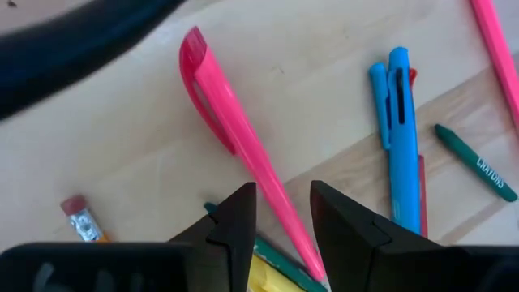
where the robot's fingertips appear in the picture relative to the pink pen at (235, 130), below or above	below
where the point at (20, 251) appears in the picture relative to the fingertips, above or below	below
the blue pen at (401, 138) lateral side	right
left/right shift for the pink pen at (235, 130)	left by 0.8 inches
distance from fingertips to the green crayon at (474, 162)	5.0 inches
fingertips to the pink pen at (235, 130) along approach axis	0.5 inches
